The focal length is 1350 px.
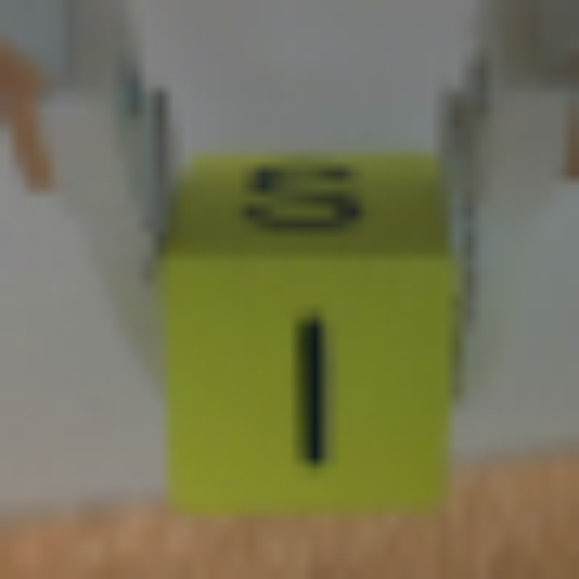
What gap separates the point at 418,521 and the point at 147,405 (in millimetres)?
88

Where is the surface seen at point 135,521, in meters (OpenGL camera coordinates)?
(-0.045, -0.068, -0.399)

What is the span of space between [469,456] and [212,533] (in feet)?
0.277

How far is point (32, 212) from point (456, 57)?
130 mm

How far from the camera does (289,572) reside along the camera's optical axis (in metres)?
0.388

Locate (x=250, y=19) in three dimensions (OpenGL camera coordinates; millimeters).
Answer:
(-11, 76, -383)

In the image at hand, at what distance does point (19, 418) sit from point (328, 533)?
0.096m

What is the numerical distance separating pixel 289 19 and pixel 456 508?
0.500 feet

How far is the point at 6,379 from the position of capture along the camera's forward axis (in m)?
0.393

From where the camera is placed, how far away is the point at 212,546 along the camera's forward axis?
39.3cm

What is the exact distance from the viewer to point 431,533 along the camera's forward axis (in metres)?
0.398

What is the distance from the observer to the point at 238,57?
0.391 metres

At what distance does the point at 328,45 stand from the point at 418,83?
30mm

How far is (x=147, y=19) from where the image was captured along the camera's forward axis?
38.2cm

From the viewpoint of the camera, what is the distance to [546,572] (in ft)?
1.278

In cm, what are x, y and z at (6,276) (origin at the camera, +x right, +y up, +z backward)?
(-7.7, 0.3, -37.6)

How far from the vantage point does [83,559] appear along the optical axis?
390mm

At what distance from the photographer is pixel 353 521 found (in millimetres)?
401
